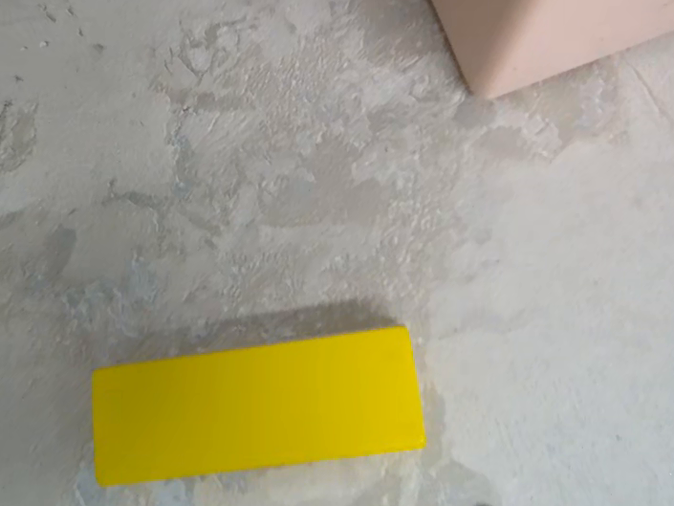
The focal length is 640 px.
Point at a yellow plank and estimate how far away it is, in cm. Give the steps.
Position in the image: (320, 399)
Opposite edges: (93, 430), (417, 386)
Size in pixels = √((417 − 93)² + (430 − 386)²) = 327 px
Real size ≈ 9.0 cm
Depth = focal length × real size ÷ size in pixels = 640 × 9.0 ÷ 327 = 17.6 cm
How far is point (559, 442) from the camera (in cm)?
17.5
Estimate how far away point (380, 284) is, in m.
0.195
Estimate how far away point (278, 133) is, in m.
0.212
